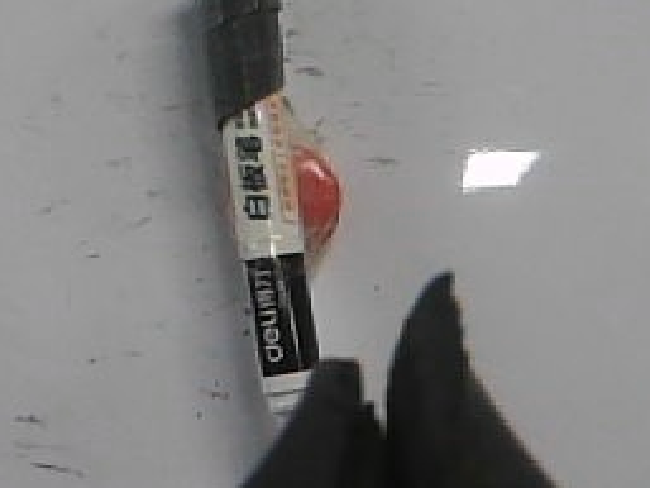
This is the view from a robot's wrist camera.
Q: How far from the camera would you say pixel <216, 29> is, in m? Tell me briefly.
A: That's 0.303 meters.
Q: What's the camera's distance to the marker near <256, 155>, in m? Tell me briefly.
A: That's 0.303 meters.
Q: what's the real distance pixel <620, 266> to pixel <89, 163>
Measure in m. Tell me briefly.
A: ~0.142 meters
